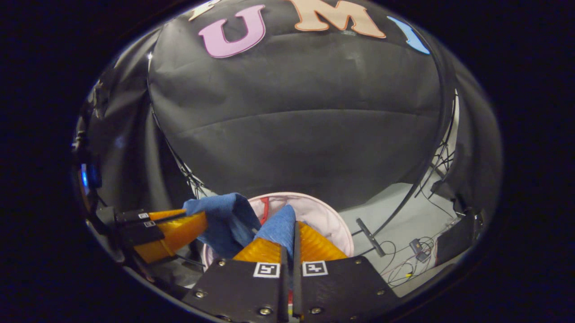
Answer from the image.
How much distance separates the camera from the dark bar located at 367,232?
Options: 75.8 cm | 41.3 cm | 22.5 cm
75.8 cm

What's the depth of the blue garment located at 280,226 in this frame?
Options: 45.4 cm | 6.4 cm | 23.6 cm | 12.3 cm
12.3 cm

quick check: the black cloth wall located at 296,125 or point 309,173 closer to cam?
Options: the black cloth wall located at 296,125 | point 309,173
the black cloth wall located at 296,125

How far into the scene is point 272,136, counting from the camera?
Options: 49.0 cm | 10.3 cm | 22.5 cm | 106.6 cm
49.0 cm

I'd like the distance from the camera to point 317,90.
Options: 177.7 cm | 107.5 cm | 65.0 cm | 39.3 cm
39.3 cm

